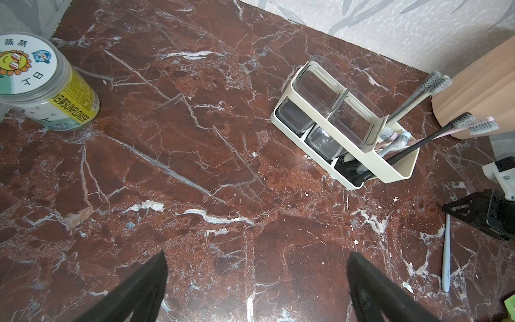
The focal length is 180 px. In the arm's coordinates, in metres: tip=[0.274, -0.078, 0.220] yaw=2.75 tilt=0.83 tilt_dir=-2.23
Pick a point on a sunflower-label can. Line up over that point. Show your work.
Sunflower-label can: pixel (43, 87)
Where the gripper would land: (220, 236)
Gap right in the image ≈ -0.214 m
Gap up in the image ≈ 0.157 m
Image right, in the arm's axes = (cos(yaw), sin(yaw)) = (cos(2.75), sin(2.75)) = (-0.924, 0.382)
Image up, in the arm's axes = (-sin(yaw), cos(yaw)) = (-0.382, -0.924)
Move = gap right · image right + gap up · image up = -0.214 · (-0.924, 0.382) + 0.157 · (-0.382, -0.924) = (0.138, -0.227) m
Target = tip + move = (0.274, -0.078) + (0.138, -0.227) = (0.412, -0.305) m
Distance to move = √(0.138² + (-0.227)²) = 0.266 m
Lined up before the move (within 0.02 m)? 0.266 ≥ 0.02, so no
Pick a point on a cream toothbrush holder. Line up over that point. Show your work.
Cream toothbrush holder: pixel (389, 173)
Where the gripper would land: (220, 236)
Gap right in the image ≈ 0.243 m
Gap up in the image ≈ 0.085 m
Image right, in the arm's axes = (cos(yaw), sin(yaw)) = (cos(2.75), sin(2.75)) = (-0.924, 0.382)
Image up, in the arm's axes = (-sin(yaw), cos(yaw)) = (-0.382, -0.924)
Move = gap right · image right + gap up · image up = 0.243 · (-0.924, 0.382) + 0.085 · (-0.382, -0.924) = (-0.257, 0.014) m
Target = tip + move = (0.274, -0.078) + (-0.257, 0.014) = (0.017, -0.064) m
Distance to move = √((-0.257)² + 0.014²) = 0.257 m
Lined up before the move (within 0.02 m)? 0.257 ≥ 0.02, so no
